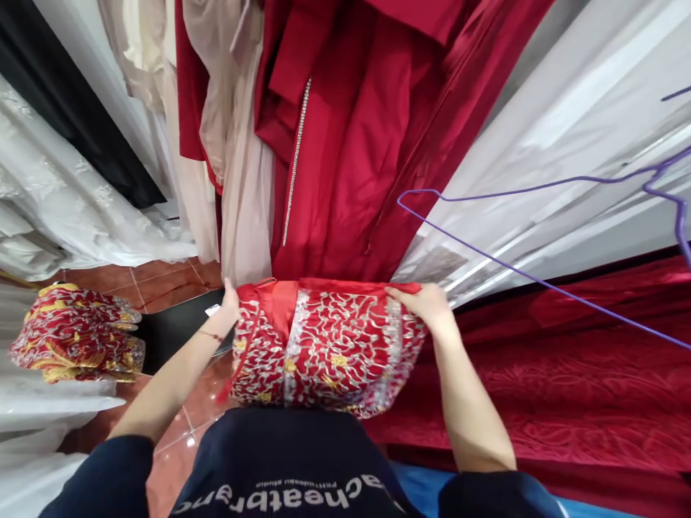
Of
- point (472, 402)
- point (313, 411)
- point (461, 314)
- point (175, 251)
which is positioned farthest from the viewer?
point (175, 251)

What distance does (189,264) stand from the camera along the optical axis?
5.280 ft

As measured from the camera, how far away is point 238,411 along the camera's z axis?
445 millimetres

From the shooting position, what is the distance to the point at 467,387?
0.35 meters

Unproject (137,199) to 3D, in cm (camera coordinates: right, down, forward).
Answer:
(-133.0, -51.2, 119.8)

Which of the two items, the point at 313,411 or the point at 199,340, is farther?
the point at 313,411

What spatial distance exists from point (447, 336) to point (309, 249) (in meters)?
0.48

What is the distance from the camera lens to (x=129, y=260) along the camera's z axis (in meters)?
1.41

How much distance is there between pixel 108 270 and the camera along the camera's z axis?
1470 mm

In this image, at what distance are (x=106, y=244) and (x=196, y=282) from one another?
27.82 inches

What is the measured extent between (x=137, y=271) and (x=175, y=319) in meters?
1.17

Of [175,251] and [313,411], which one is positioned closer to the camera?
[313,411]

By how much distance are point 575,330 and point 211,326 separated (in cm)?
58.9

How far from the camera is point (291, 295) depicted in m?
0.52

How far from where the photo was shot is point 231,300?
1.417 ft

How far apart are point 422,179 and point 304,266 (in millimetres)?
472

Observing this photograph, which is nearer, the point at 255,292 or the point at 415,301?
the point at 415,301

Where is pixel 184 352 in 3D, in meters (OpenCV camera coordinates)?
(-0.262, 0.206, 0.322)

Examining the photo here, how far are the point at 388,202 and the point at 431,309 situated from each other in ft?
1.11

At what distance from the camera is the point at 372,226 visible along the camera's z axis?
2.115 feet

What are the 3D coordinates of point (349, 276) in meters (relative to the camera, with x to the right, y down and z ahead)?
(0.008, 0.087, 0.852)

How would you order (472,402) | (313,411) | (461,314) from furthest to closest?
(461,314), (313,411), (472,402)

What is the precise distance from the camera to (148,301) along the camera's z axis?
4.299ft
